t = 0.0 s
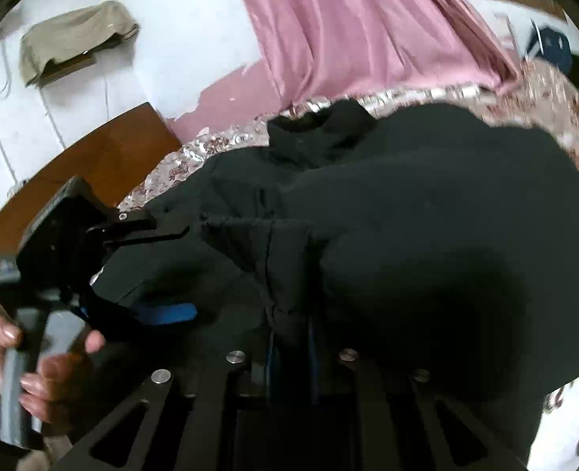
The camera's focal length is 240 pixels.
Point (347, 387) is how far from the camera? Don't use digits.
Six centimetres.
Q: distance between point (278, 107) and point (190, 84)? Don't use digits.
Sixty-one centimetres.
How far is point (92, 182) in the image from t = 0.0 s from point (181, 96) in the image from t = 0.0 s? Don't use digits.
Seventy-five centimetres.
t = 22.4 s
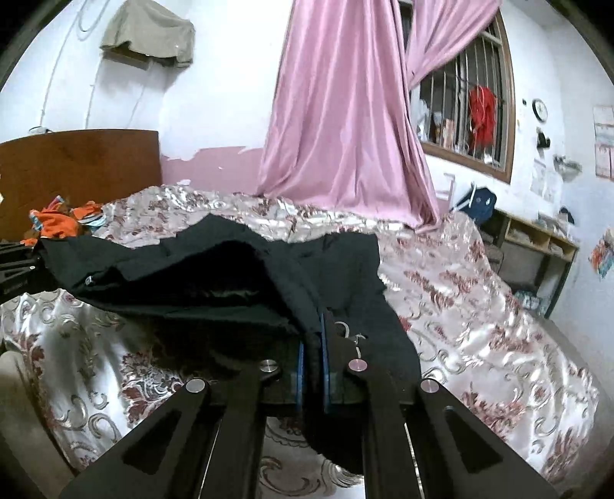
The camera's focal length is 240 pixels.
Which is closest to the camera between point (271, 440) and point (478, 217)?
Point (271, 440).
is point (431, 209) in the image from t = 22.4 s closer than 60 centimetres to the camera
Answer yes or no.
No.
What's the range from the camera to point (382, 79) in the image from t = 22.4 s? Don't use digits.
One hundred three centimetres.
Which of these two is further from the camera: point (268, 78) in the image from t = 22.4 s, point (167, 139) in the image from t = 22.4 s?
Point (167, 139) in the image from t = 22.4 s.
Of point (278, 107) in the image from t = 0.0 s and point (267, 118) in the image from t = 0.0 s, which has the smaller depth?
Point (267, 118) in the image from t = 0.0 s.
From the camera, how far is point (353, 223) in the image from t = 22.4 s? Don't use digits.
One hundred twelve centimetres.
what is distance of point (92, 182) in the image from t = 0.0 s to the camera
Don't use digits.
Ninety-one centimetres.
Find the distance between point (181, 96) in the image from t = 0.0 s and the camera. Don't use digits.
One hundred twenty-five centimetres.
